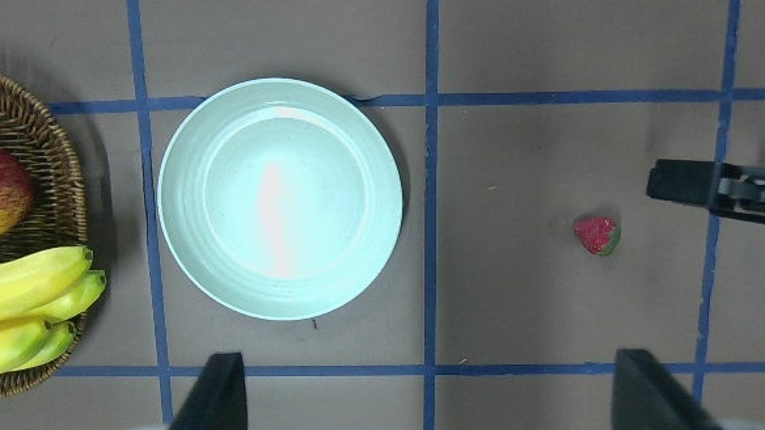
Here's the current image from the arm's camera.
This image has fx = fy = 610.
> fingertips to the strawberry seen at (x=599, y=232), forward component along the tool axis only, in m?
0.333 m
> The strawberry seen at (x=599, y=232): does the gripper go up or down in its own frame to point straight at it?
down
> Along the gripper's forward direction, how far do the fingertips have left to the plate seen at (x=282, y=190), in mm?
353 mm
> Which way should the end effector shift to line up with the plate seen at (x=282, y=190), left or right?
left
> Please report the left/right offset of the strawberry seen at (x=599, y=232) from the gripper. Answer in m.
right: 0.153 m
